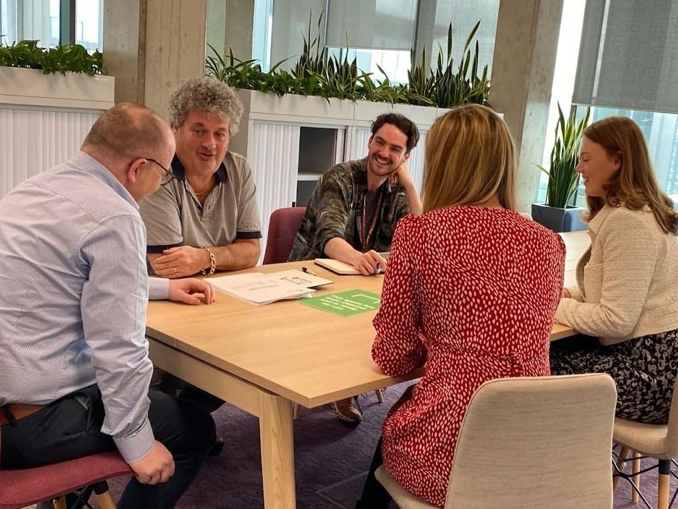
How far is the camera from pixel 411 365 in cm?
177

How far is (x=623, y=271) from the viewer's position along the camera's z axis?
2.21m

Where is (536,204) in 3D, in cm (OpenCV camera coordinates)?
(175, -44, 667)

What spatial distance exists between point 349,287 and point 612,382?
1127mm

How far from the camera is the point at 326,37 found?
889cm

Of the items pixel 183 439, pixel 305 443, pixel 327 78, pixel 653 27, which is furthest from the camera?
pixel 653 27

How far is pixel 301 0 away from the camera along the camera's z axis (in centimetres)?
866

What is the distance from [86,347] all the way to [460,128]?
0.99 m

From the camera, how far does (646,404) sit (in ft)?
7.53

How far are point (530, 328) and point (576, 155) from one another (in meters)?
5.08

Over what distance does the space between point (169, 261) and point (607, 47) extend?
5976mm

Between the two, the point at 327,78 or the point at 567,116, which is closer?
the point at 327,78

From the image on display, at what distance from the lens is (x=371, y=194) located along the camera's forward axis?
10.5 ft

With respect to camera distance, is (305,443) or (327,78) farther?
(327,78)

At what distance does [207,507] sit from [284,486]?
918 mm

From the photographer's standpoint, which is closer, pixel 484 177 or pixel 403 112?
pixel 484 177

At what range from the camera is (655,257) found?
2239 millimetres

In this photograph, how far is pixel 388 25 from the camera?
8361mm

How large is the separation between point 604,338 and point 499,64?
14.4ft

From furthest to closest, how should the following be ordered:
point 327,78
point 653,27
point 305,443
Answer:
point 653,27, point 327,78, point 305,443

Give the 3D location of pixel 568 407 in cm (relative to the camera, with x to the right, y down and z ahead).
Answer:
(47, 31, 153)

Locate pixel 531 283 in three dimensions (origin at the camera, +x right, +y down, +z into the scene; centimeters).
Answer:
(43, 6, 169)

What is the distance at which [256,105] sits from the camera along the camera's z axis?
14.5 ft
